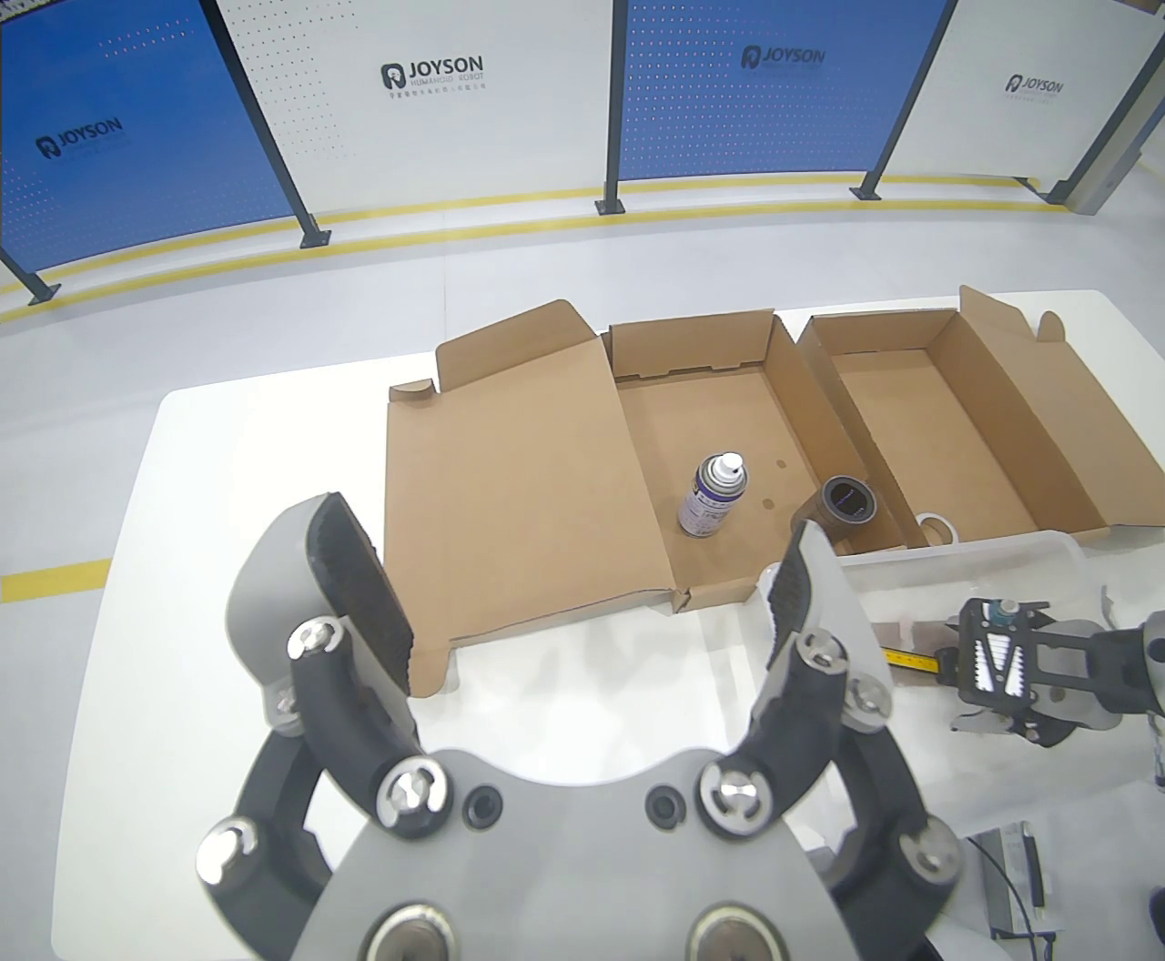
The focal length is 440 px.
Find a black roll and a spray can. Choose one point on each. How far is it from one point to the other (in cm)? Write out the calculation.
Black roll: at (846, 503), depth ~ 41.0 cm
Spray can: at (709, 496), depth ~ 38.3 cm
Difference in the image plane ~ 14.1 cm
Depth difference = 41.0 - 38.3 = 2.7 cm
Distance = sqrt(difference in the image plane**2 + depth difference**2) = sqrt(14.1**2 + 2.7**2) = 14.4 cm
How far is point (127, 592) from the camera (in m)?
0.426
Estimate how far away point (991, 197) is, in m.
2.241
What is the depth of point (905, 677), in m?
0.389
